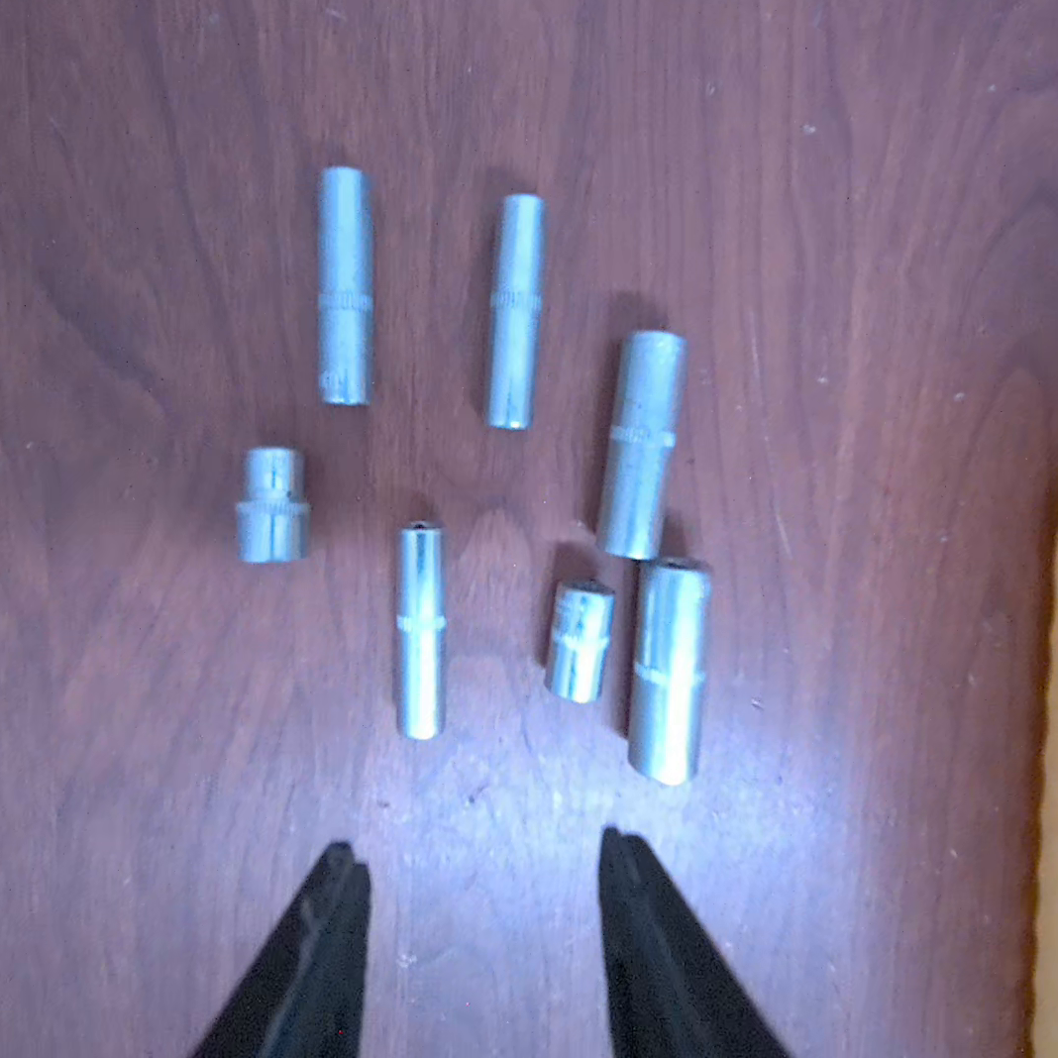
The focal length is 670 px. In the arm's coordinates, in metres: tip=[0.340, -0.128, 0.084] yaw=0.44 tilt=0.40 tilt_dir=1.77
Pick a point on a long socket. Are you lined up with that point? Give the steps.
Long socket: pixel (422, 581)
Spot straight below the gripper: (467, 659)
Error right in the image ≈ -0.010 m
Error up in the image ≈ 0.021 m
Image right, in the arm's axes = (cos(yaw), sin(yaw)) = (cos(0.44), sin(0.44)) = (0.905, 0.426)
Image up, in the arm's axes = (-sin(yaw), cos(yaw)) = (-0.426, 0.905)
Move = error right × image right + error up × image up = -0.010 × (0.905, 0.426) + 0.021 × (-0.426, 0.905) = (-0.018, 0.015) m
Goal = tip + move = (0.340, -0.128) + (-0.018, 0.015) = (0.322, -0.113) m
Distance to move = √((-0.018)² + 0.015²) = 0.023 m
Lined up (within 0.02 m)? 0.023 ≥ 0.02, so no
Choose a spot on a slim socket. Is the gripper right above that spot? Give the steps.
Slim socket: pixel (521, 222)
Spot straight below the gripper: (467, 659)
Error right in the image ≈ 0.012 m
Error up in the image ≈ 0.097 m
Image right, in the arm's axes = (cos(yaw), sin(yaw)) = (cos(0.44), sin(0.44)) = (0.905, 0.426)
Image up, in the arm's axes = (-sin(yaw), cos(yaw)) = (-0.426, 0.905)
Move = error right × image right + error up × image up = 0.012 × (0.905, 0.426) + 0.097 × (-0.426, 0.905) = (-0.030, 0.093) m
Goal = tip + move = (0.340, -0.128) + (-0.030, 0.093) = (0.310, -0.035) m
Distance to move = √((-0.030)² + 0.093²) = 0.098 m
Lined up (within 0.02 m)? 0.098 ≥ 0.02, so no
